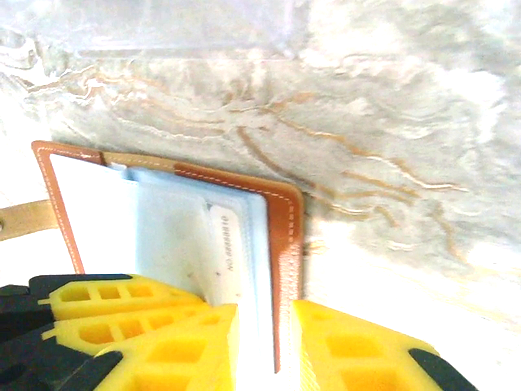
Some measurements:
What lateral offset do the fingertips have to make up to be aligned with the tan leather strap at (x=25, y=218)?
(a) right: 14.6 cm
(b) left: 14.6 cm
(b)

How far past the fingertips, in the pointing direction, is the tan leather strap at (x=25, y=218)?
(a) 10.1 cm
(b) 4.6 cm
(a)

